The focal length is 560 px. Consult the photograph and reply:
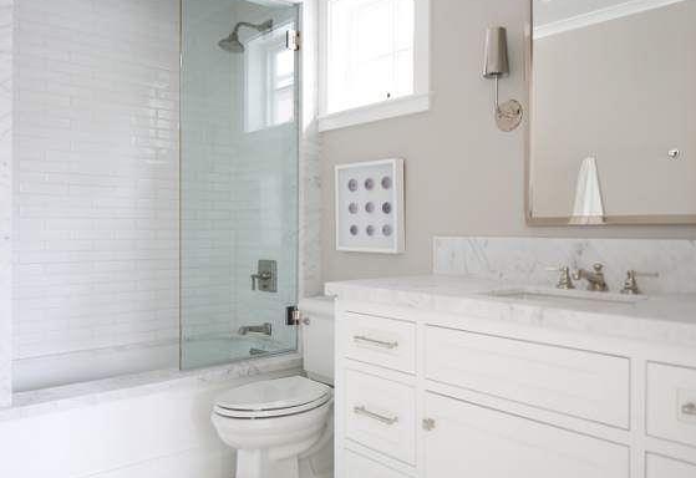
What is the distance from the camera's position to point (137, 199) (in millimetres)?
3362

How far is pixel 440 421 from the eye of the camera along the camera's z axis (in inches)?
60.9

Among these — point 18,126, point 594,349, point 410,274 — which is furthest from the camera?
point 18,126

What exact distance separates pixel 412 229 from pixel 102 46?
2144mm

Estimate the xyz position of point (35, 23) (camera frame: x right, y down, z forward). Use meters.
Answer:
(-1.66, -1.15, 3.05)

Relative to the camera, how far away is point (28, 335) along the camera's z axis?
2994 mm

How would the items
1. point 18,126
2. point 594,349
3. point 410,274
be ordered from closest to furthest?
1. point 594,349
2. point 410,274
3. point 18,126

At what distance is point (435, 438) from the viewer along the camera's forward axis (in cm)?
156

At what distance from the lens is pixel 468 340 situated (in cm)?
148

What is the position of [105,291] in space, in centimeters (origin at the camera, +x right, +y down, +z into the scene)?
(-141, 31, 326)

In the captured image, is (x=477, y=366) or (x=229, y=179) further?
(x=229, y=179)

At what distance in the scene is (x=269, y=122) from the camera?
281 centimetres

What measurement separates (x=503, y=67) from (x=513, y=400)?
4.04 feet

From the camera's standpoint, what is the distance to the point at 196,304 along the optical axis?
2547 millimetres

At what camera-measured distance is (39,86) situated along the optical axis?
3056mm

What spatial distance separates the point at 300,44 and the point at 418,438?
2.11 metres

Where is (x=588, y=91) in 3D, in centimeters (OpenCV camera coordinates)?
(78, -48, 182)

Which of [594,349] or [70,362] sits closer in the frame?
[594,349]

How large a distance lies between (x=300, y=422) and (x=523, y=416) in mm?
1060

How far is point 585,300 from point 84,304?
269 cm

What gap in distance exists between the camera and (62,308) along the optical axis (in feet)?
10.2

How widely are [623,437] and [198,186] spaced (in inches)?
77.8

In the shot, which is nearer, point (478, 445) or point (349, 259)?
point (478, 445)
